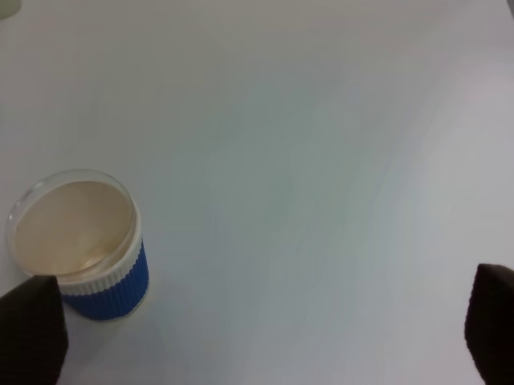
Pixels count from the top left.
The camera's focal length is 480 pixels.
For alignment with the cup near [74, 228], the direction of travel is left.
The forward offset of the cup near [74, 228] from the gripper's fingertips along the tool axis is 17.1 cm.
